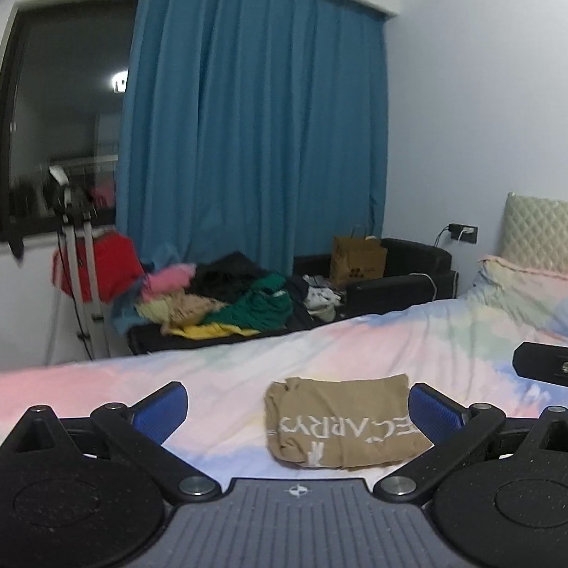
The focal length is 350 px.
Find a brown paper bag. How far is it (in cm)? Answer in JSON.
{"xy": [358, 258], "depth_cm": 186.2}
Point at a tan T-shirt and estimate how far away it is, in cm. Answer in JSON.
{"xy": [344, 419], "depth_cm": 52.5}
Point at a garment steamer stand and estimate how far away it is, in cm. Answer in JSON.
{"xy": [92, 270], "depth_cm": 121.0}
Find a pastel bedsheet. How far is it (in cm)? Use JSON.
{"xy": [226, 369], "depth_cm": 72.9}
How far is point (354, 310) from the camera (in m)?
1.396
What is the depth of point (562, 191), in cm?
109.5
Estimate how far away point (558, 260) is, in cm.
112.5
